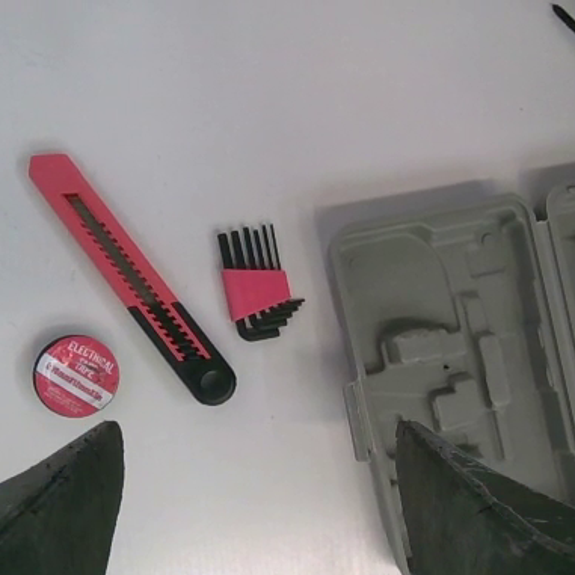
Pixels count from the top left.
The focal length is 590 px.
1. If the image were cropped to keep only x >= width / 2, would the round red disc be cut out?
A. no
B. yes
B
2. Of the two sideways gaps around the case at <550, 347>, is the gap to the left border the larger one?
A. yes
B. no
A
